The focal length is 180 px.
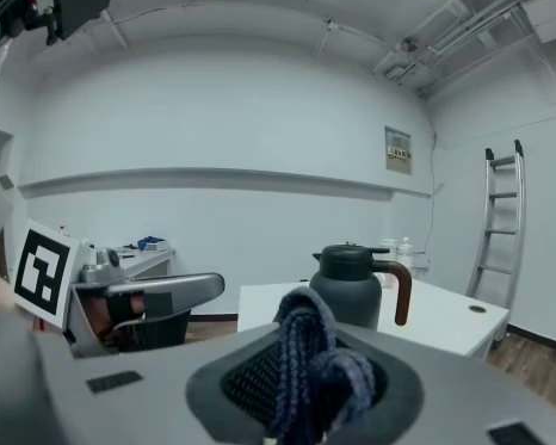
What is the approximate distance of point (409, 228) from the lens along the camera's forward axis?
1.929 m

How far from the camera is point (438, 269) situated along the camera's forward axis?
5.787 ft

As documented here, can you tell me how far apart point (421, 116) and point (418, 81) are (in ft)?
1.752

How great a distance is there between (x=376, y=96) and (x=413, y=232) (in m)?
1.849

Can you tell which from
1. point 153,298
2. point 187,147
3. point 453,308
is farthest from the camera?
point 187,147

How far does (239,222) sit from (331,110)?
1562mm

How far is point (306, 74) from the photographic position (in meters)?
1.734

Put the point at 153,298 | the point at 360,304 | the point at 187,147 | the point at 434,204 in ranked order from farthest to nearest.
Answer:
1. the point at 434,204
2. the point at 187,147
3. the point at 360,304
4. the point at 153,298

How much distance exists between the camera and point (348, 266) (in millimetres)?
265

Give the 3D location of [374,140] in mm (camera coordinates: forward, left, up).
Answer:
(1825, -1092, 987)

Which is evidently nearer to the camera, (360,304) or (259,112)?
(360,304)

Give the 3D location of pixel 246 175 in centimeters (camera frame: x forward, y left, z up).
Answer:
(178.4, 31.9, 46.3)

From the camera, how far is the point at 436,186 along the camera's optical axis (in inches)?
74.41

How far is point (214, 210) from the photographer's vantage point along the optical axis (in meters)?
1.755

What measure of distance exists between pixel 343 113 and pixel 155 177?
209.9 centimetres

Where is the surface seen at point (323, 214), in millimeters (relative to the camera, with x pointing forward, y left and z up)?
(1875, -489, 93)

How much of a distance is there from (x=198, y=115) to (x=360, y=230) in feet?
6.960

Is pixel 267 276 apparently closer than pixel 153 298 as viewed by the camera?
No

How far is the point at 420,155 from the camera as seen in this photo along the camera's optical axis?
6.267 ft

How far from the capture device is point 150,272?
167.8cm

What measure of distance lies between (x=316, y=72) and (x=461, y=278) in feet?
9.920

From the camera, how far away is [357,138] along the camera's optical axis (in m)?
1.800

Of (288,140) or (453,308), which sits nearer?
(453,308)
